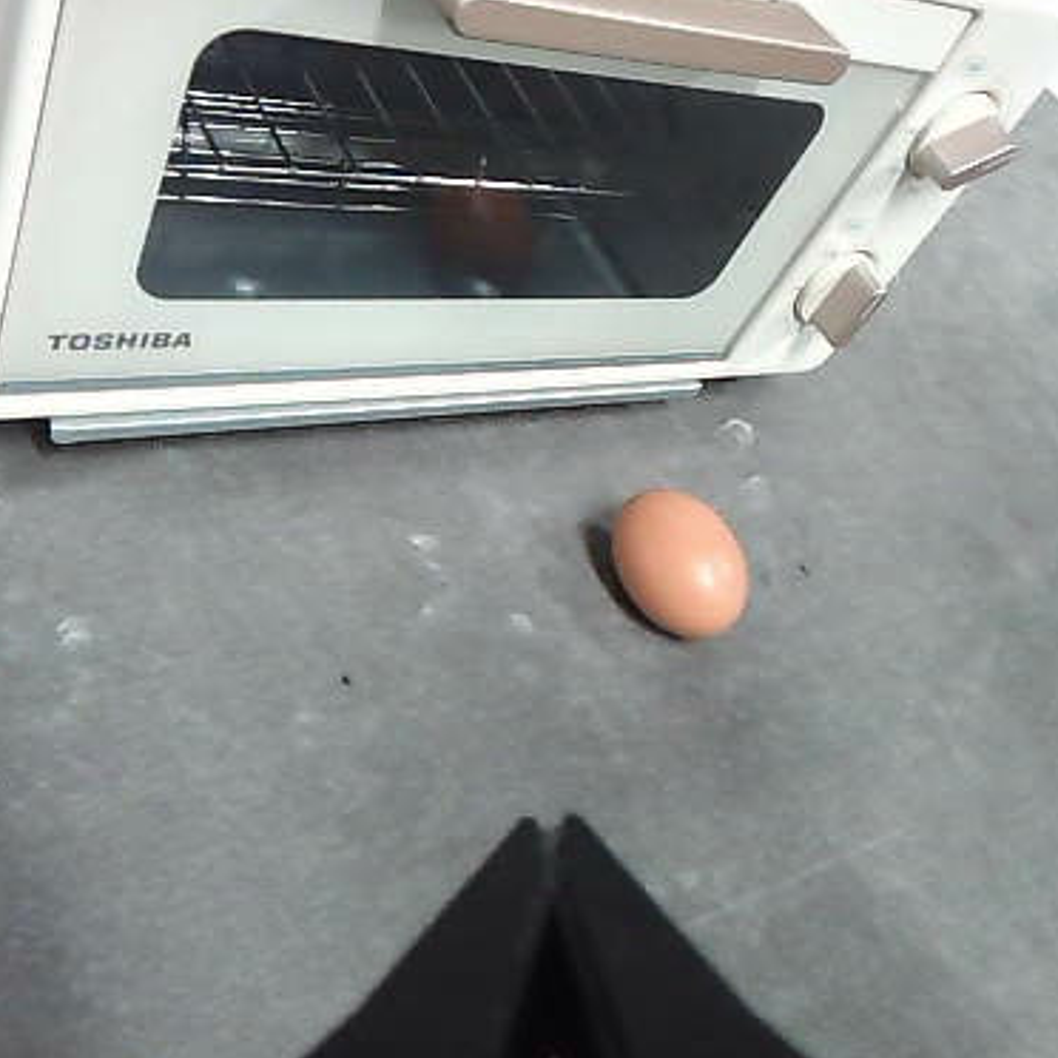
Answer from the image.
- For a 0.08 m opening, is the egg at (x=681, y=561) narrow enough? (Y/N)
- Y
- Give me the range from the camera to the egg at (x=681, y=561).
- 0.460 m
